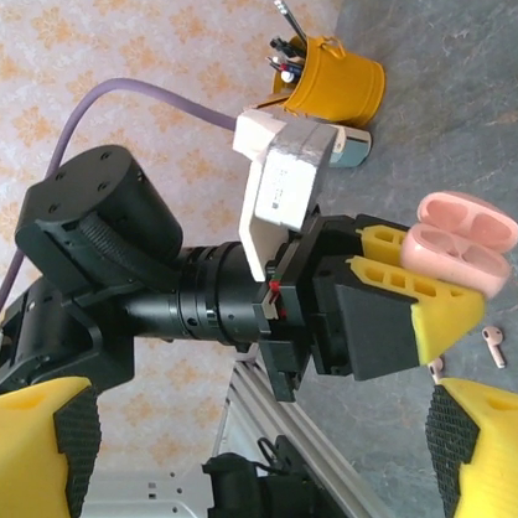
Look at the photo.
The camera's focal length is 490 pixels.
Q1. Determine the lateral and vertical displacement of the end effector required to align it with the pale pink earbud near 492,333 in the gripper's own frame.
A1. 7.4 inches to the right, 7.3 inches down

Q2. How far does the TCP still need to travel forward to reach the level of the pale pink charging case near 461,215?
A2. 5.5 inches

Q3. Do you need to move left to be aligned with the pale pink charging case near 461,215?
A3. no

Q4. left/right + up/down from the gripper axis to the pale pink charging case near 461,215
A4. 3.7 inches to the right, 1.1 inches down

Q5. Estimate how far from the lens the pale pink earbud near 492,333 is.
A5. 15.5 inches

